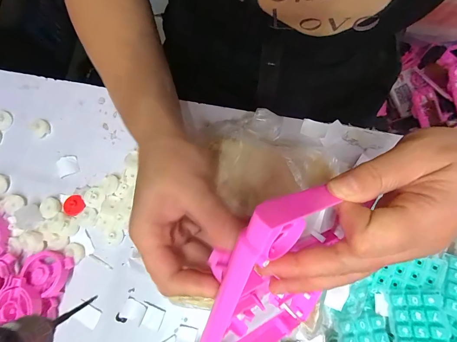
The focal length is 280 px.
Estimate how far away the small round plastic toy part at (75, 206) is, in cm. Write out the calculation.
Edges: (62, 205), (85, 205)
True span: about 2.6 cm
Apparent span = 85 - 62 = 23 px
Depth = focal length * true span / apparent span = 280 * 2.6 / 23 = 31.7 cm
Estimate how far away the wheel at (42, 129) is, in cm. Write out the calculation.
Edges: (31, 128), (51, 128)
True span: about 2.4 cm
Apparent span = 51 - 31 = 20 px
Depth = focal length * true span / apparent span = 280 * 2.4 / 20 = 33.6 cm
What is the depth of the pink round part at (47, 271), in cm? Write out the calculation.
Edges: (62, 253), (41, 297)
True span: about 5.3 cm
Apparent span = sqrt((62 - 41)^2 + (297 - 253)^2) = 49 px
Depth = focal length * true span / apparent span = 280 * 5.3 / 49 = 30.3 cm
